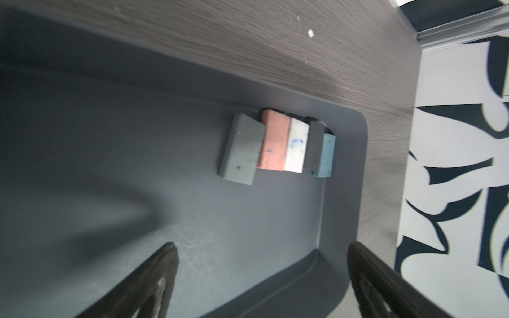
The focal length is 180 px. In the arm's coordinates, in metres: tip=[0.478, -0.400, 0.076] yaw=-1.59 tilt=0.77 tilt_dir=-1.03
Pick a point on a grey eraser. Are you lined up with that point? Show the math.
Grey eraser: at (237, 169)
Spot straight below the gripper: (218, 221)
Gap right in the picture ≈ 0.009 m
Gap up in the picture ≈ 0.036 m
Picture right, in the arm's axes = (cos(yaw), sin(yaw)) = (cos(-1.59), sin(-1.59)) = (-0.019, -1.000)
Picture up, in the arm's axes = (-sin(yaw), cos(yaw)) = (1.000, -0.019)
Move = gap right × picture right + gap up × picture up = 0.009 × (-0.019, -1.000) + 0.036 × (1.000, -0.019) = (0.036, -0.010) m
New position = tip + move = (0.478, -0.400) + (0.036, -0.010) = (0.514, -0.410) m
Length of the move = √(0.036² + (-0.010)²) = 0.037 m
Lined up (within 0.02 m)? 0.037 ≥ 0.02, so no
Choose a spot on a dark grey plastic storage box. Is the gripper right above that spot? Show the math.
Dark grey plastic storage box: at (117, 115)
Spot straight below the gripper: (218, 221)
Gap right in the picture ≈ -0.055 m
Gap up in the picture ≈ 0.068 m
Picture right, in the arm's axes = (cos(yaw), sin(yaw)) = (cos(-1.59), sin(-1.59)) = (-0.019, -1.000)
Picture up, in the arm's axes = (-sin(yaw), cos(yaw)) = (1.000, -0.019)
Move = gap right × picture right + gap up × picture up = -0.055 × (-0.019, -1.000) + 0.068 × (1.000, -0.019) = (0.069, 0.054) m
New position = tip + move = (0.478, -0.400) + (0.069, 0.054) = (0.547, -0.346) m
Length of the move = √(0.069² + 0.054²) = 0.088 m
Lined up (within 0.02 m)? 0.088 ≥ 0.02, so no
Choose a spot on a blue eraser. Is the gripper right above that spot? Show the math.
Blue eraser: at (324, 172)
Spot straight below the gripper: (218, 221)
Gap right in the picture ≈ 0.118 m
Gap up in the picture ≈ 0.021 m
Picture right, in the arm's axes = (cos(yaw), sin(yaw)) = (cos(-1.59), sin(-1.59)) = (-0.019, -1.000)
Picture up, in the arm's axes = (-sin(yaw), cos(yaw)) = (1.000, -0.019)
Move = gap right × picture right + gap up × picture up = 0.118 × (-0.019, -1.000) + 0.021 × (1.000, -0.019) = (0.019, -0.118) m
New position = tip + move = (0.478, -0.400) + (0.019, -0.118) = (0.497, -0.518) m
Length of the move = √(0.019² + (-0.118)²) = 0.120 m
Lined up (within 0.02 m)? 0.120 ≥ 0.02, so no
